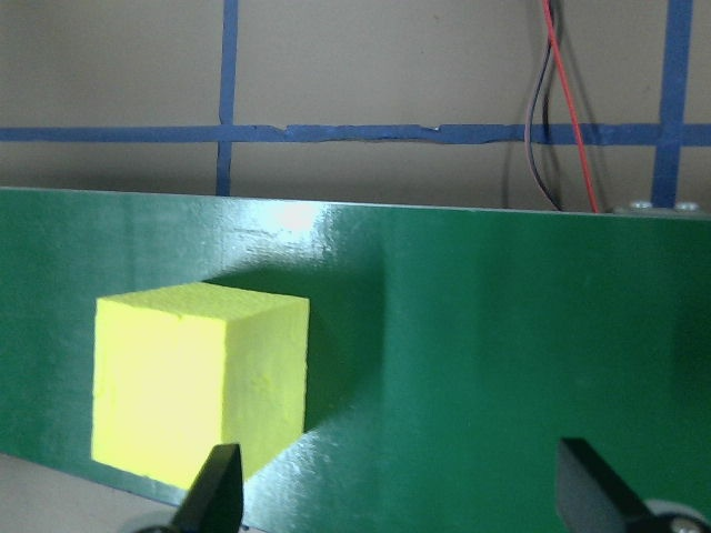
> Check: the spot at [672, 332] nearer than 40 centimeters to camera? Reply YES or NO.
YES
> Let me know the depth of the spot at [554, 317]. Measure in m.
0.19 meters
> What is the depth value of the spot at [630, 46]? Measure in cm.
24 centimeters
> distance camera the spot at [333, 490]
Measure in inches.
9 inches
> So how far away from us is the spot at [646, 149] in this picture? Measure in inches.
9 inches
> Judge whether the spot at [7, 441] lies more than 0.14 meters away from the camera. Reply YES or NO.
YES
